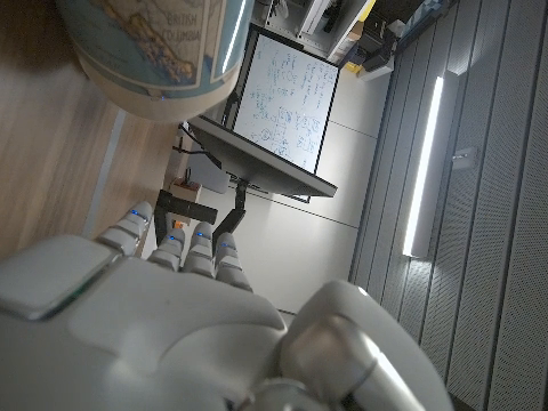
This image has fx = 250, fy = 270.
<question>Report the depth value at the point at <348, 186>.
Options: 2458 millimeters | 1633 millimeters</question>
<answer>2458 millimeters</answer>
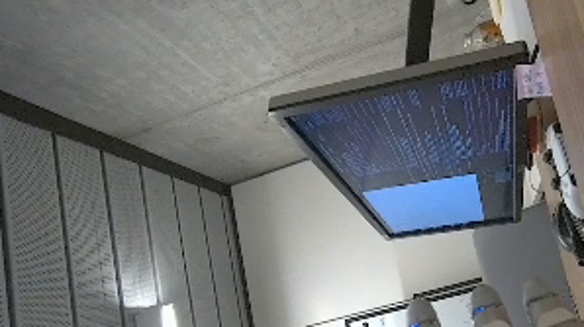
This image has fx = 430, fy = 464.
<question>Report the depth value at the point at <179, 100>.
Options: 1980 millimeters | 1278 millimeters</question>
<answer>1980 millimeters</answer>
